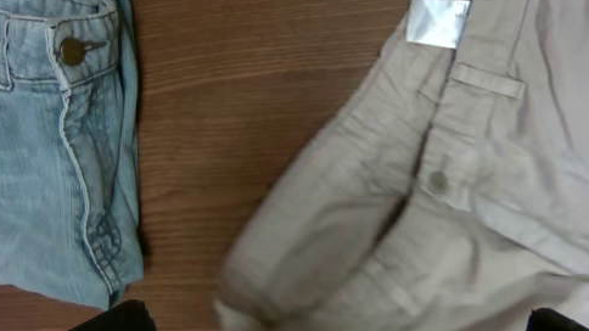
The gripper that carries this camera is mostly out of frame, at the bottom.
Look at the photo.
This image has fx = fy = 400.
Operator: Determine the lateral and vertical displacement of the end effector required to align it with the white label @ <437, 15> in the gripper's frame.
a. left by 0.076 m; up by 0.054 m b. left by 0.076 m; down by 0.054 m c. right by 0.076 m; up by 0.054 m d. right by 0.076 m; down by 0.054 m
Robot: c
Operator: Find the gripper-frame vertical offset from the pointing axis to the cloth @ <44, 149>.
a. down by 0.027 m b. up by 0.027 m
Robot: a
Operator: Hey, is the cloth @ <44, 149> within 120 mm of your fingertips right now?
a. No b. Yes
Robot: a
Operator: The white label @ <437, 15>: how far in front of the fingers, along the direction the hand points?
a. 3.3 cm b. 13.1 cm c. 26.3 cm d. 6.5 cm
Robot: c
